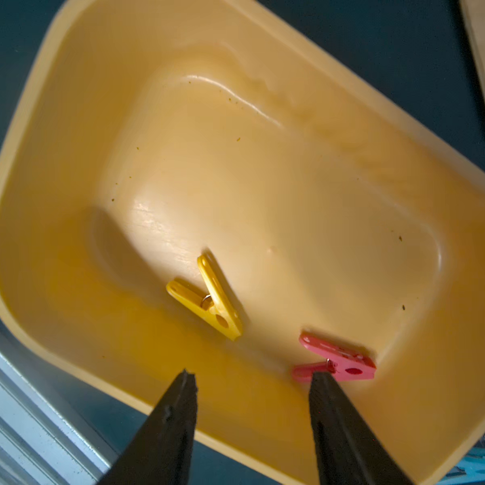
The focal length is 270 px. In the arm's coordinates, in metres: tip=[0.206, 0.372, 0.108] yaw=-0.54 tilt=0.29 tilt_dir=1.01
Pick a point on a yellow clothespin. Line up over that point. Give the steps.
Yellow clothespin: at (212, 298)
Spot straight below the gripper: (249, 292)
Offset right in the image: about -0.025 m
Offset up in the image: about -0.001 m
Image right, in the arm's axes = (cos(yaw), sin(yaw)) = (cos(-0.54), sin(-0.54)) = (0.858, -0.514)
Image up, in the arm's axes = (-sin(yaw), cos(yaw)) = (0.514, 0.858)
Move = offset right * image right + offset up * image up = -0.025 * (0.858, -0.514) + (-0.001) * (0.514, 0.858) = (-0.022, 0.012) m
Target = tip + move = (0.206, 0.372) + (-0.022, 0.012) = (0.184, 0.384) m
Distance to move = sqrt((-0.022)^2 + 0.012^2) = 0.025 m
Lined up already (within 0.02 m)? 0.025 >= 0.02, so no
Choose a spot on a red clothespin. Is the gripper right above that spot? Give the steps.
Red clothespin: at (337, 362)
Spot straight below the gripper: (249, 292)
Offset right in the image: about 0.061 m
Offset up in the image: about -0.046 m
Image right, in the arm's axes = (cos(yaw), sin(yaw)) = (cos(-0.54), sin(-0.54)) = (0.858, -0.514)
Image up, in the arm's axes = (-sin(yaw), cos(yaw)) = (0.514, 0.858)
Move = offset right * image right + offset up * image up = 0.061 * (0.858, -0.514) + (-0.046) * (0.514, 0.858) = (0.029, -0.071) m
Target = tip + move = (0.206, 0.372) + (0.029, -0.071) = (0.235, 0.301) m
Distance to move = sqrt(0.029^2 + (-0.071)^2) = 0.077 m
Lined up (within 0.02 m)? 0.077 >= 0.02, so no
